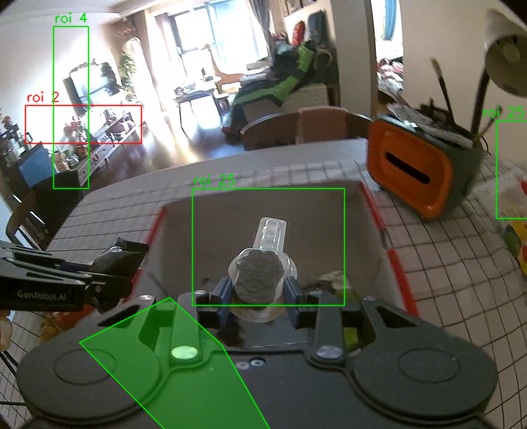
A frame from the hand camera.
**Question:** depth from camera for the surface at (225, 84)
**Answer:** 3.92 m

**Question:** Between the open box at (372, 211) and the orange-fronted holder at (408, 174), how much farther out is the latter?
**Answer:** 0.09 m

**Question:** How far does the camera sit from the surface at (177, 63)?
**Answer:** 3.75 m

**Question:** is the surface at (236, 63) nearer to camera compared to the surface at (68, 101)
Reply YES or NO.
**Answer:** NO

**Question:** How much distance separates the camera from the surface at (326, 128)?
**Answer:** 0.72 m

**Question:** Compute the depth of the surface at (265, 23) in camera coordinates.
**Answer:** 3.33 m

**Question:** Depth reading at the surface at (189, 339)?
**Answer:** 0.06 m

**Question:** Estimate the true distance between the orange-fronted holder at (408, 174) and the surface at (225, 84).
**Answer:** 4.42 m

